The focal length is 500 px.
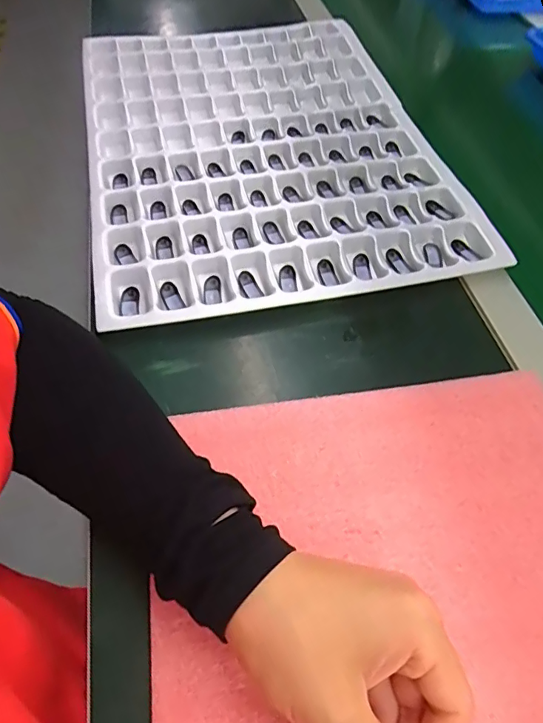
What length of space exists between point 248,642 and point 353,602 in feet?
0.142

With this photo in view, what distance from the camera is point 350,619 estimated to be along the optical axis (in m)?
0.190

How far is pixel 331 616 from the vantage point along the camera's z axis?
19.0cm

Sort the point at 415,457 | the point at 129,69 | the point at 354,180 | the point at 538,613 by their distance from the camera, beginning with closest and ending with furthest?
the point at 538,613 < the point at 415,457 < the point at 354,180 < the point at 129,69

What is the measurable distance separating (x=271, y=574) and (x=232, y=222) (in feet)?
1.019

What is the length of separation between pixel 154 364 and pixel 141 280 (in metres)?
0.077

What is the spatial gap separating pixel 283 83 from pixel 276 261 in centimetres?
29.7

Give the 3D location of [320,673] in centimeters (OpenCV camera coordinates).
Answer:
(1.8, 11.3, 18.1)

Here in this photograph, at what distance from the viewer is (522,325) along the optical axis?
410mm

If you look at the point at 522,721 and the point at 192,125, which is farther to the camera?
the point at 192,125

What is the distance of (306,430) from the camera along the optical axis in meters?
0.310

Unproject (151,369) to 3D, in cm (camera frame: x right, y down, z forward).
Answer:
(-8.5, 0.6, 35.4)

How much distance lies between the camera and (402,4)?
1086 millimetres

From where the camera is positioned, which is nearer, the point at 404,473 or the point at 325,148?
the point at 404,473

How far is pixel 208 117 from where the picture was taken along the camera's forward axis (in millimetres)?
532

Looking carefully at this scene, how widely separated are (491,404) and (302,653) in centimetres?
20.4

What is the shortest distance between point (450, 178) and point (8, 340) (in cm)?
41.1

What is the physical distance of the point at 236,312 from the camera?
37.1cm

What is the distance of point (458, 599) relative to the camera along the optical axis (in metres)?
0.256

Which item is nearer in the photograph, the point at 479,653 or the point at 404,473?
the point at 479,653

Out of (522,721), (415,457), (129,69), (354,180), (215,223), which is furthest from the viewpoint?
(129,69)

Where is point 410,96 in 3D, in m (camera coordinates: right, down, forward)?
(0.363, -0.695, 1.305)

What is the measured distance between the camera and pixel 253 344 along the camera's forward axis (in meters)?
0.361
